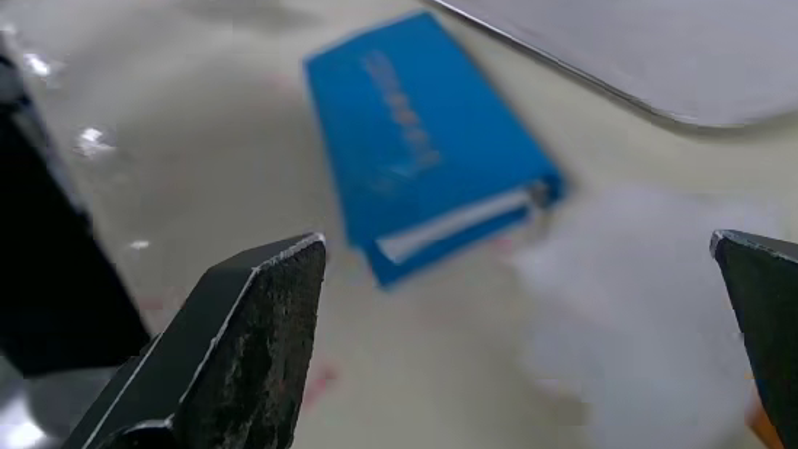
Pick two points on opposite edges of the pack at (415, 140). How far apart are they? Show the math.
True size: about 8.3 cm
Endpoints: (332, 178), (504, 101)
Apparent size = sqrt((504 - 332)^2 + (178 - 101)^2) = 188 px
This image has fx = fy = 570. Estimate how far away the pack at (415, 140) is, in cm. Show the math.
Depth = focal length * true size / apparent size = 570 * 8.3 / 188 = 25.2 cm
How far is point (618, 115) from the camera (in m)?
0.251
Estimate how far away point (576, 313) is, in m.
0.190
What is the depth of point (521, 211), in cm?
22.5
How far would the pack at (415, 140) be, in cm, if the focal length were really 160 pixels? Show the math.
Depth = focal length * true size / apparent size = 160 * 8.3 / 188 = 7.1 cm
